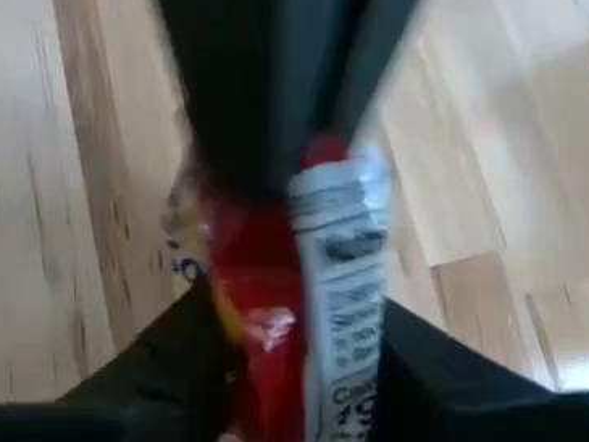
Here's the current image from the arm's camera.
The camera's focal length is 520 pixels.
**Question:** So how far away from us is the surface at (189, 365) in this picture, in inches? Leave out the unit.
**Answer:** 2.6

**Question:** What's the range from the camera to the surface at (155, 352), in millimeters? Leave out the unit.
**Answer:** 69

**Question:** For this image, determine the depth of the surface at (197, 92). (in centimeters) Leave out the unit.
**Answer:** 6.2

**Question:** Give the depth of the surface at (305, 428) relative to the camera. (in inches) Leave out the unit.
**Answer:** 2.9

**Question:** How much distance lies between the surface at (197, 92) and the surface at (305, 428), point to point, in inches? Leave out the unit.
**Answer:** 1.9

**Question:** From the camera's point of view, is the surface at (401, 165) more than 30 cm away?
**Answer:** no

